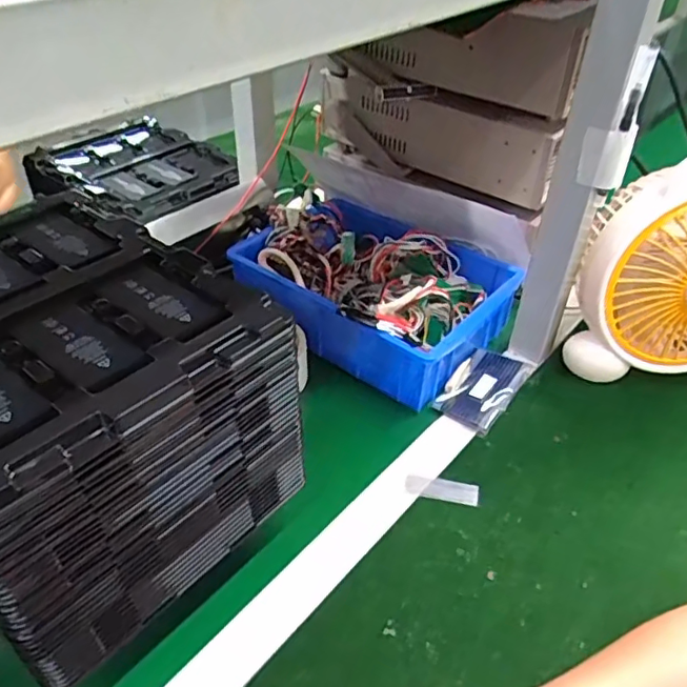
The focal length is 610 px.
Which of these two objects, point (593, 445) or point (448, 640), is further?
point (593, 445)

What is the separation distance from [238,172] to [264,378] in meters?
0.605

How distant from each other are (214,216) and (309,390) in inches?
9.67

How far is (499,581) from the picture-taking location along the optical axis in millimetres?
489

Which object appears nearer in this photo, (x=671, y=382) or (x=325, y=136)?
(x=671, y=382)

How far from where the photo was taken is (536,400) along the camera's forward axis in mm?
649

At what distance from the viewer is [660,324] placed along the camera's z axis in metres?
0.643

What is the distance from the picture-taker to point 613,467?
1.913 feet

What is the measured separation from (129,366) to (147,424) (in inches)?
1.56

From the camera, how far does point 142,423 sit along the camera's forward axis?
1.079 feet

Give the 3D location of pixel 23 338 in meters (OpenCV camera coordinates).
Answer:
(-0.193, -0.003, 0.374)

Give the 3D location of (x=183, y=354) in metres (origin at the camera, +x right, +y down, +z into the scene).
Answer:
(-0.094, 0.006, 0.361)

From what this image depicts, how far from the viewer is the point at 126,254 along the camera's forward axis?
1.471 ft

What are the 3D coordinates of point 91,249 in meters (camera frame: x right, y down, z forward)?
(-0.186, -0.069, 0.458)

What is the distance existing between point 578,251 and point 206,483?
17.77 inches

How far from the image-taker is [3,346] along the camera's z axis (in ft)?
1.203

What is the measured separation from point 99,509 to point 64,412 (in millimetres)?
57

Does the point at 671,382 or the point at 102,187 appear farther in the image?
the point at 102,187

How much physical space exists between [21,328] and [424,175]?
1.909 feet

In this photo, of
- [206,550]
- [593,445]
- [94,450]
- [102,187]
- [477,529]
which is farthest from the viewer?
[102,187]

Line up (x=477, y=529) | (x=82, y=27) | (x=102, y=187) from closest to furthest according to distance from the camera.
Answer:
1. (x=82, y=27)
2. (x=477, y=529)
3. (x=102, y=187)

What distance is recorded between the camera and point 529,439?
609 mm

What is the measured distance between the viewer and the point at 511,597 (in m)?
0.479
